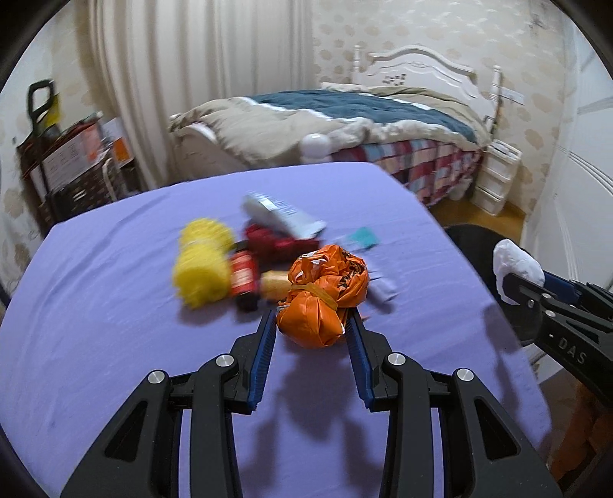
Looking at this photo, what's the depth of the spot at pixel x=219, y=274? Use metres. Leave out the unit. 0.175
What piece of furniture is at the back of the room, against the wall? A bed
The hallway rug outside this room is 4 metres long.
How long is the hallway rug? The hallway rug is 4 metres long.
Give the depth of the spot at pixel x=431, y=239 relative to the camera. Use metres. Leave out the unit. 0.243
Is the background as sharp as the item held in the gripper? No, the background is softer and blurrier than the held item.
I want to know how far the dark red crumpled wrapper at pixel x=276, y=239 is from the camera. Use metres. Leave out the unit. 0.212
The purple cloth at pixel x=115, y=307 or the spot at pixel x=237, y=101, which one's closer? purple cloth at pixel x=115, y=307
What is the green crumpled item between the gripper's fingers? It's orange, not green; a crumpled wrapper-like item
